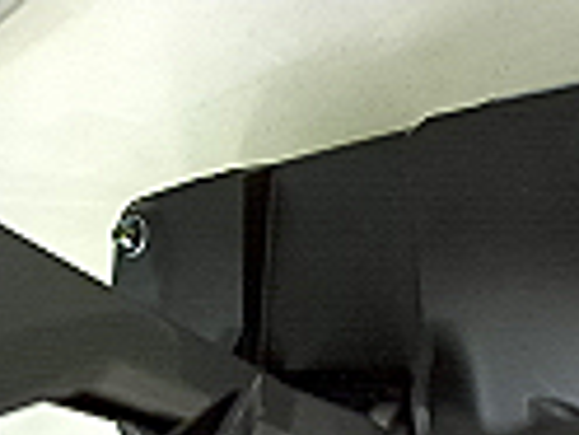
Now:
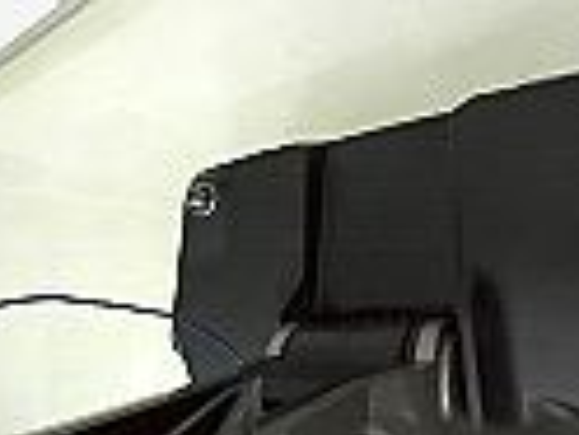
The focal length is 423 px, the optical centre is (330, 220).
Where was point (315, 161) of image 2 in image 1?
[254, 190]
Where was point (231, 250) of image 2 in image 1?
[165, 294]
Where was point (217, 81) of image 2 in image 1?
[166, 83]
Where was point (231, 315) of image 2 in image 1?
hidden
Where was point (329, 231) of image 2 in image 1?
[275, 271]
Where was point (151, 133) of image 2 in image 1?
[101, 141]
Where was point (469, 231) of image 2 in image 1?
[428, 286]
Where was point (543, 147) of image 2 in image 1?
[516, 182]
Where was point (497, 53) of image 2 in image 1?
[469, 48]
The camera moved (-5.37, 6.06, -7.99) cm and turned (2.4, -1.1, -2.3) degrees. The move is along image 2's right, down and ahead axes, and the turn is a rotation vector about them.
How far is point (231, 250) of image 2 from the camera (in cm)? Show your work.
In image 1: (165, 294)
Lens distortion: small
Corrected for the turn = (165, 294) rotated by (-2.4, 1.1, 2.3) degrees = (170, 305)
Parallax in x = 170 − 231 = -61 px
Pixels from centre = 170 − 330 = -160 px
Depth = (focal length × move right − pixels from centre × move ahead) ÷ parallax = (423 × (-5.37) − (-160) × (-7.99)) ÷ (-61) = (-2271.51 − 1278.4) ÷ (-61) = -3549.91 ÷ (-61) = 58.2 cm
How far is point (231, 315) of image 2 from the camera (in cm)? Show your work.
In image 1: hidden, so can't triangulate
Depth by eye ≈ 56.2 cm
